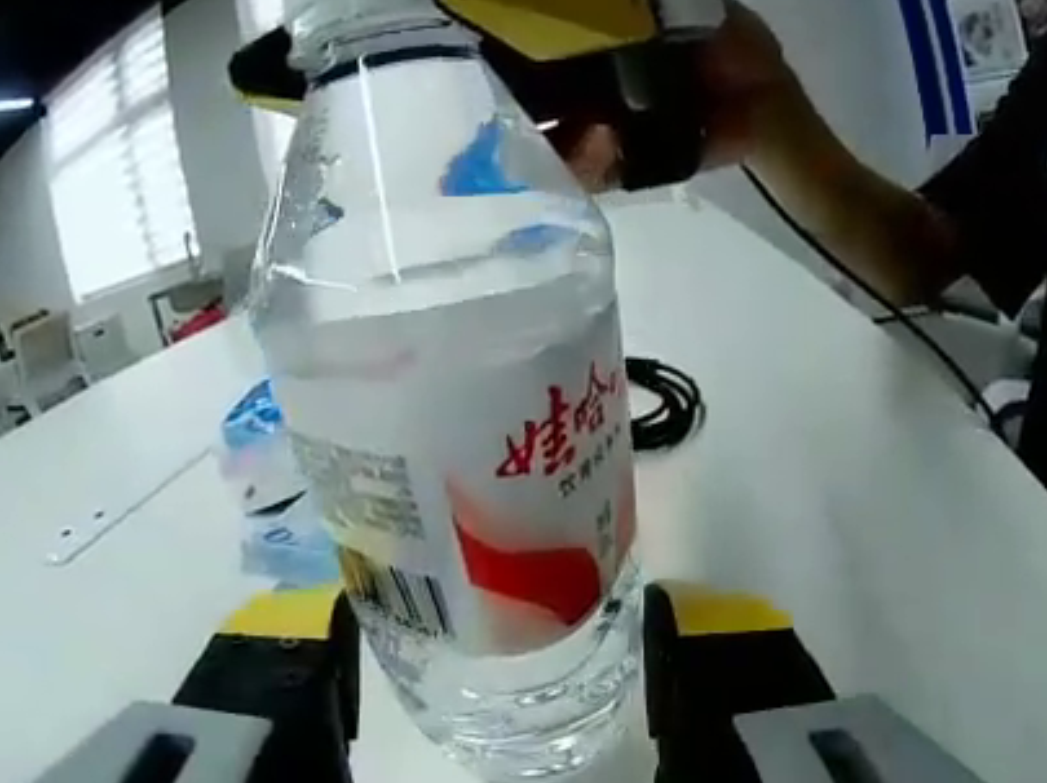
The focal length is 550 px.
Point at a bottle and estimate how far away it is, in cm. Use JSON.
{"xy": [435, 275], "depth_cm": 6.6}
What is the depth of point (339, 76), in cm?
7.2
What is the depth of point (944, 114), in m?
1.84
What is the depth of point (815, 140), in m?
0.21
